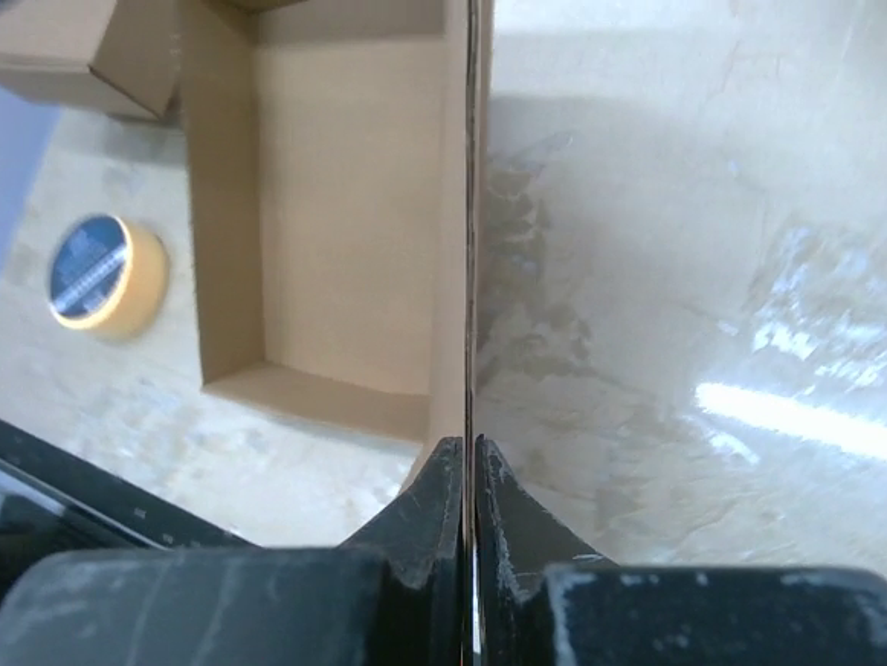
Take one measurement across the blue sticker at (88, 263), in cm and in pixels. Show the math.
True size ≈ 9.3 cm
Opposite edges: (68, 318), (106, 215)
Apparent size = √((106 − 68)² + (318 − 215)²) = 110 px
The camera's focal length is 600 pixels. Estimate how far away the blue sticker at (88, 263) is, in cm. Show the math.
Distance = focal length × true size ÷ apparent size = 600 × 9.3 ÷ 110 = 50.7 cm
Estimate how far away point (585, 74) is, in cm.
40.6
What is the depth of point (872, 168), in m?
0.329
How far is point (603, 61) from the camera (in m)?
0.403
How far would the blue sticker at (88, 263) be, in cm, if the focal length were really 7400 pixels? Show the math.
Distance = focal length × true size ÷ apparent size = 7400 × 9.3 ÷ 110 = 625.6 cm
